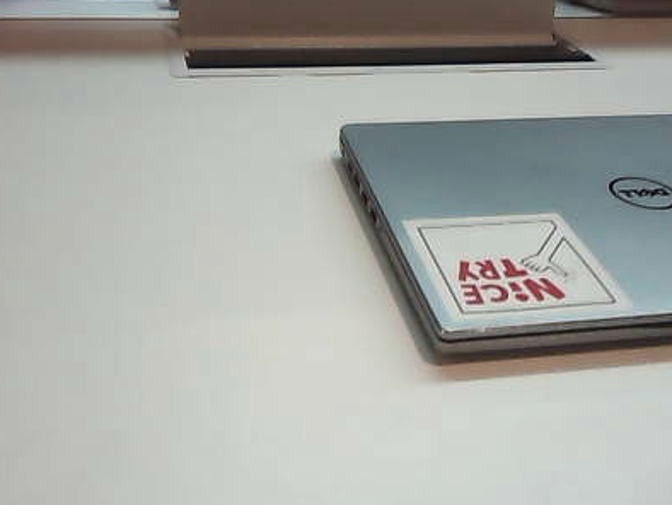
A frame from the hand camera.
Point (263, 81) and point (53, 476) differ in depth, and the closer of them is point (53, 476).
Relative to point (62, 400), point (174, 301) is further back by 6.3 cm.
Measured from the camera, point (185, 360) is 34.1 cm away.
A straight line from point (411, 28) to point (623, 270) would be 44.5 cm long.
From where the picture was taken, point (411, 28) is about 76.5 cm away.
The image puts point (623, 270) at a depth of 38.7 cm.
